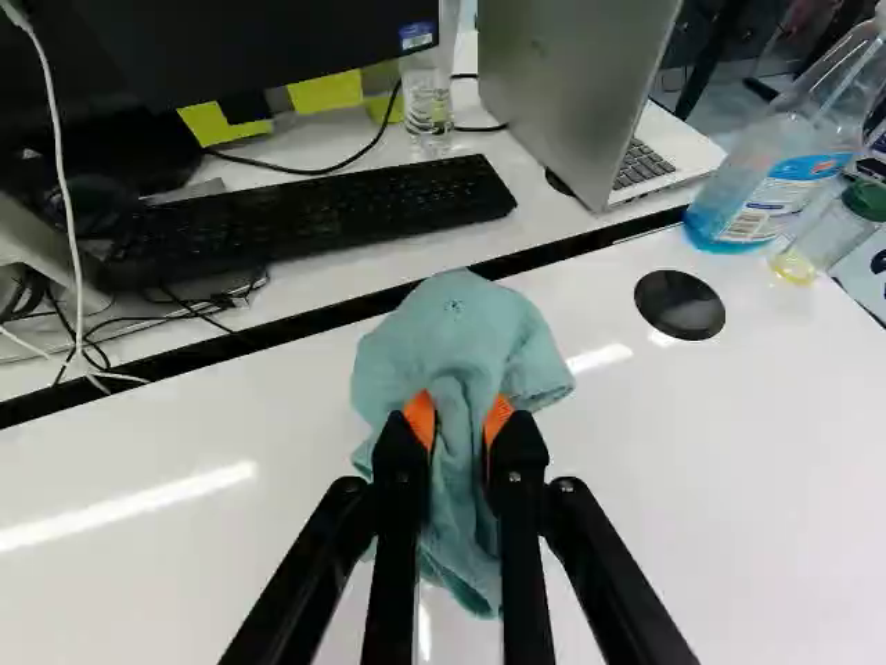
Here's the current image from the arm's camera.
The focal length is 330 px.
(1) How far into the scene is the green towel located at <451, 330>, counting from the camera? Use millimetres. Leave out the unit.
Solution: 140
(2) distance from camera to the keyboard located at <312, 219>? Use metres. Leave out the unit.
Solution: 0.357
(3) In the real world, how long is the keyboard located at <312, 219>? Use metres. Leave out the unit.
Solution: 0.434
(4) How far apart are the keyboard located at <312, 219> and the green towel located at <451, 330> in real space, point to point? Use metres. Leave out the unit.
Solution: 0.295
